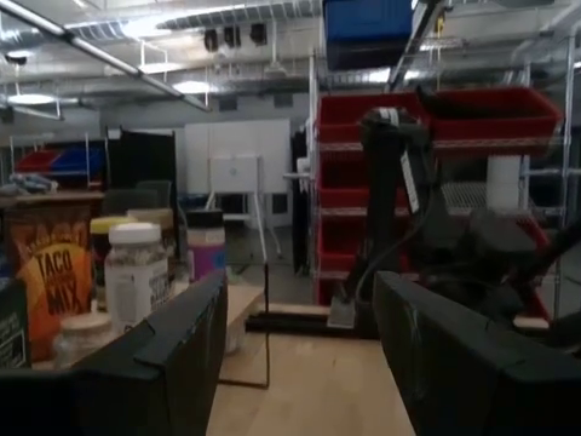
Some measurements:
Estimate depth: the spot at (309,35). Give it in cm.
422.6cm.

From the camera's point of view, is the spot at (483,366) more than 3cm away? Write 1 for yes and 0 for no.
1

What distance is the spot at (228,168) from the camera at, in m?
5.222m.

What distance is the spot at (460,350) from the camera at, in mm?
69mm.

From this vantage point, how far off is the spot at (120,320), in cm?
31.4cm.

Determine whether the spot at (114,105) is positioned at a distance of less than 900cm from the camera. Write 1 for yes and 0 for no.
1

